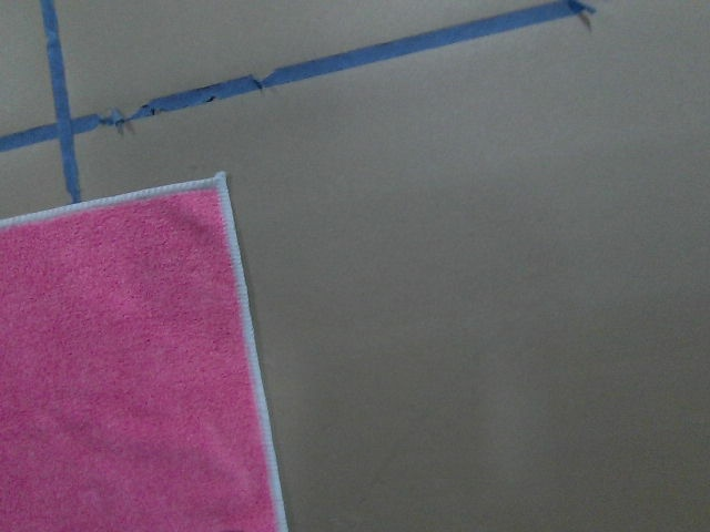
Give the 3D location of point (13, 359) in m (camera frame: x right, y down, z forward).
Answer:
(-0.214, 0.060, 0.319)

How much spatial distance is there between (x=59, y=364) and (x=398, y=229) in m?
0.22

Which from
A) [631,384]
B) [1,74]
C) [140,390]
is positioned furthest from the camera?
[1,74]

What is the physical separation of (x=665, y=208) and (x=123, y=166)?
311 mm

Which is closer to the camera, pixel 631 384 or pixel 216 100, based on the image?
pixel 631 384

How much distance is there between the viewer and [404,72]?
0.29 m

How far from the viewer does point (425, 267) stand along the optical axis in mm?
286

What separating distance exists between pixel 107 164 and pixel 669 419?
35.2 centimetres

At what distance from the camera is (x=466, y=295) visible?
0.28 m

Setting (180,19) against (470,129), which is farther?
(180,19)

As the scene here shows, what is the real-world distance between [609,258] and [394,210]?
0.386ft

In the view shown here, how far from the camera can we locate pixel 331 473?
0.29 m

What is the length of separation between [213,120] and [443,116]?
5.37 inches

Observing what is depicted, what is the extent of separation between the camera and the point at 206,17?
313mm

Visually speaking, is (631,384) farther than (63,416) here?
No

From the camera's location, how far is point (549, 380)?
0.27m

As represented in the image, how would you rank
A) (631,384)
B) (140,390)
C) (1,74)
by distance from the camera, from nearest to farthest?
(631,384)
(140,390)
(1,74)

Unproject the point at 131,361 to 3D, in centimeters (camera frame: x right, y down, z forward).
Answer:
(-13.4, 5.8, 30.6)

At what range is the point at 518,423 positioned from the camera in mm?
275

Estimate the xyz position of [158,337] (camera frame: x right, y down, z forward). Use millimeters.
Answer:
(-117, 43, 304)

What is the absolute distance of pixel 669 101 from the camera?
271 millimetres

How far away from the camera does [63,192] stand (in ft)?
1.06

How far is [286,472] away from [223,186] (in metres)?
0.17
